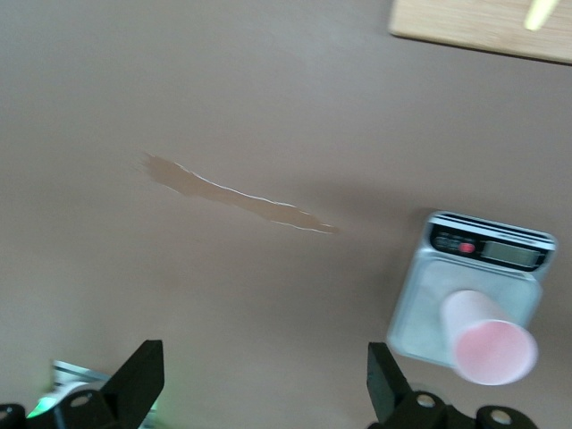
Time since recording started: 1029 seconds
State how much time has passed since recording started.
1029 seconds
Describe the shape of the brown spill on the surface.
Long, thin and irregular
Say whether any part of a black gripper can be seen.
Yes, it can.
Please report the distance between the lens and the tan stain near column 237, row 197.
~46.6cm
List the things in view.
A digital scale, a pale pink cup, a brown spill, part of a wooden board, a partly hidden object at the lower left and two black gripper fingers are in view.
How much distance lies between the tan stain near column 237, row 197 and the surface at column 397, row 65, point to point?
~25.1cm
